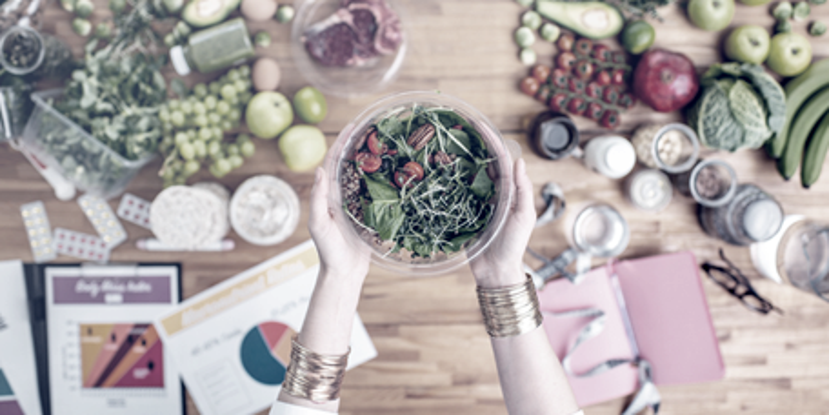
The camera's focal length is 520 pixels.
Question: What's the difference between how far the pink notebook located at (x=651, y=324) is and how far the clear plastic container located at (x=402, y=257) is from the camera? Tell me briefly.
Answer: 237 mm, approximately.

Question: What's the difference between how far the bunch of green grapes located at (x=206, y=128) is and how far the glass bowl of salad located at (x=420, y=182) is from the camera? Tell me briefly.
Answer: 229 mm, approximately.

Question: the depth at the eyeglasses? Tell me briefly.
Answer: Looks like 805 mm.

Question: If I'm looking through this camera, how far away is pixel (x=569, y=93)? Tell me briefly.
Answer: Roughly 771 mm.

